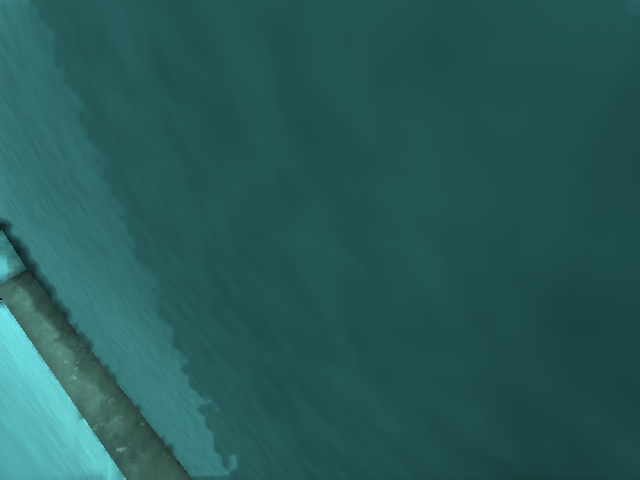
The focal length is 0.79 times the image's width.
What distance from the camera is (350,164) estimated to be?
0.417ft

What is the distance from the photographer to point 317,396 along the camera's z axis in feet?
0.770

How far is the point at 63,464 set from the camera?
24.5cm

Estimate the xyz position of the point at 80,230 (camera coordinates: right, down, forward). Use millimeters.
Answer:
(-222, -9, 473)

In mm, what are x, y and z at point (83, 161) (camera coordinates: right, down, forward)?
(-152, -50, 326)

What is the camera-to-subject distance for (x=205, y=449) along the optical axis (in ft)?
2.123

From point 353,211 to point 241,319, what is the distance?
13.9 cm

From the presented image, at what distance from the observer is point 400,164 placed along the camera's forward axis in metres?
0.114

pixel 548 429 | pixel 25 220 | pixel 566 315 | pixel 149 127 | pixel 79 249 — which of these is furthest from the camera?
pixel 25 220

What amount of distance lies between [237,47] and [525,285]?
0.094 meters

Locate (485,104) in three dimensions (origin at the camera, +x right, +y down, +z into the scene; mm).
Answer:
(29, -24, 90)

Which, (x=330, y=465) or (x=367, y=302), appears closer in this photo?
(x=367, y=302)

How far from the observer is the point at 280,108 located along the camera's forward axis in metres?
0.137

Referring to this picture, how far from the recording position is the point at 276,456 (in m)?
0.365

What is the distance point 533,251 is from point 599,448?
0.171ft

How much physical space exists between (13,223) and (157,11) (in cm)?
101.7

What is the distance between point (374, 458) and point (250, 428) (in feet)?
0.591

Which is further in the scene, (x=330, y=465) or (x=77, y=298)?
(x=77, y=298)

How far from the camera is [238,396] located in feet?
1.159

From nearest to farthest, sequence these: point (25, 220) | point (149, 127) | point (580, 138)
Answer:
point (580, 138), point (149, 127), point (25, 220)

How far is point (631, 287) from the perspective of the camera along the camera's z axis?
8.8cm

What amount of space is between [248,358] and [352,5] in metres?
0.222

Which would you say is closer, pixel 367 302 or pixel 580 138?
pixel 580 138
